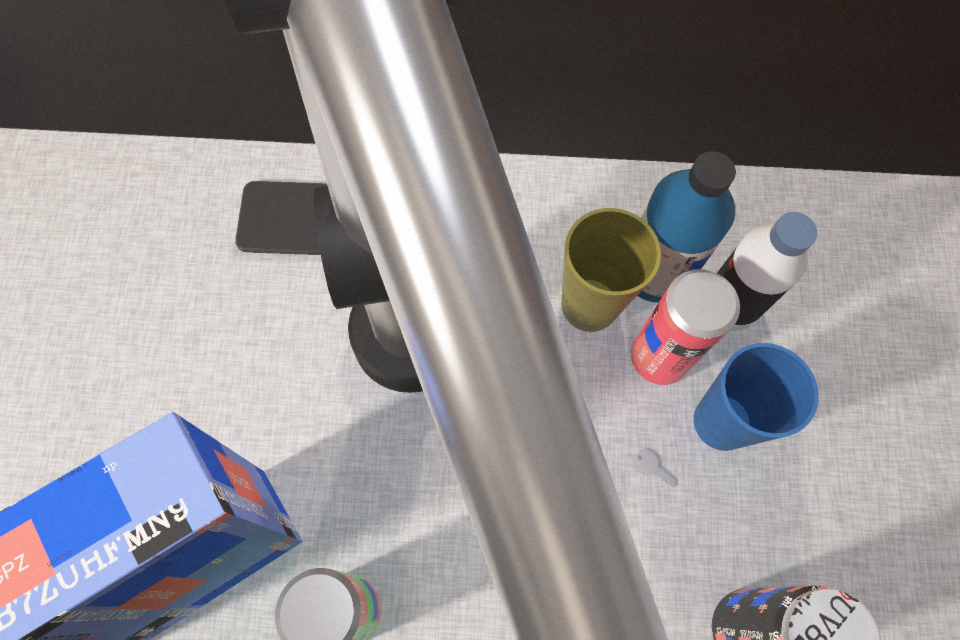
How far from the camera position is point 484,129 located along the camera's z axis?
0.288 meters

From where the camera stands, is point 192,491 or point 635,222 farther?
point 635,222

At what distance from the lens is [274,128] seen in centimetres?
156.8

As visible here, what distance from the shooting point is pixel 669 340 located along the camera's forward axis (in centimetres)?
57.2

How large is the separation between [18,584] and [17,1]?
169.5cm

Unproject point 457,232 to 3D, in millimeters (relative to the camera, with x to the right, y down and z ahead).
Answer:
(-8, -31, 275)

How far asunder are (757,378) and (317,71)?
456 mm

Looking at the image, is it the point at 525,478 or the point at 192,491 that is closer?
the point at 525,478

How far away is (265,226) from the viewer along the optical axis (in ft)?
2.298

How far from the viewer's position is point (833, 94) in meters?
1.625

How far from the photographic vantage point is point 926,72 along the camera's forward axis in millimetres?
1650

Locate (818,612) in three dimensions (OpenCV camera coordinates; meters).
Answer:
(0.203, 0.176, 0.461)

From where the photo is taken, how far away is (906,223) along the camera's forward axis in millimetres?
725

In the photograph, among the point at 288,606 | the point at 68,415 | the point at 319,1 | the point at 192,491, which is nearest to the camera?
the point at 319,1

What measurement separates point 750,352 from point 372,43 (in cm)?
40.5

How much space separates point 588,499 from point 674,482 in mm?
371

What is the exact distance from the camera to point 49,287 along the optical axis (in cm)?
68.4
